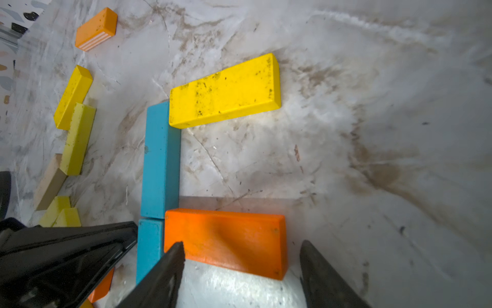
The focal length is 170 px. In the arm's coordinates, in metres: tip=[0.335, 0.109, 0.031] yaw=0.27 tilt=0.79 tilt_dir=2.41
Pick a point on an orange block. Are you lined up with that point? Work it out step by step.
Orange block: pixel (225, 240)
Spot straight below the gripper: (246, 249)
Error right in the picture ≈ -0.014 m
Error up in the picture ≈ 0.003 m
Picture right, in the arm's axes = (cos(yaw), sin(yaw)) = (cos(0.27), sin(0.27)) = (0.964, 0.267)
Picture up, in the arm's axes = (-sin(yaw), cos(yaw)) = (-0.267, 0.964)
Move = error right × picture right + error up × picture up = -0.014 × (0.964, 0.267) + 0.003 × (-0.267, 0.964) = (-0.014, -0.001) m
Goal = tip + move = (0.335, 0.109) + (-0.014, -0.001) = (0.321, 0.108) m
Distance to move = √((-0.014)² + (-0.001)²) = 0.014 m
Lined up (within 0.02 m)? 0.014 < 0.02, so yes
